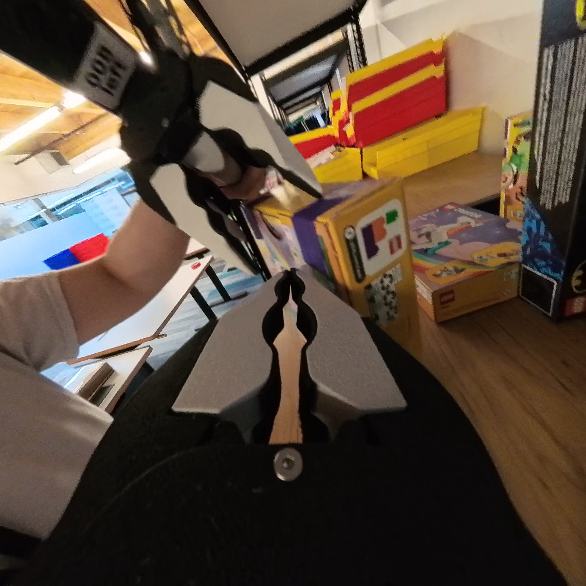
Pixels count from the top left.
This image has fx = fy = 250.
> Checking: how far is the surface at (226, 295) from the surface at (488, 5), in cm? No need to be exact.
311 centimetres
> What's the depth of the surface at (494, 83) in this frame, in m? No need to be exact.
0.60 metres
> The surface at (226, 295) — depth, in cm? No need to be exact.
328 centimetres
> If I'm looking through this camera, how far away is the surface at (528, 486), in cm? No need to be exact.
15 centimetres
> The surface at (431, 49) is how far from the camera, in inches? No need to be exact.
28 inches
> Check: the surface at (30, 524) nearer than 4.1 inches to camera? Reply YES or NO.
NO
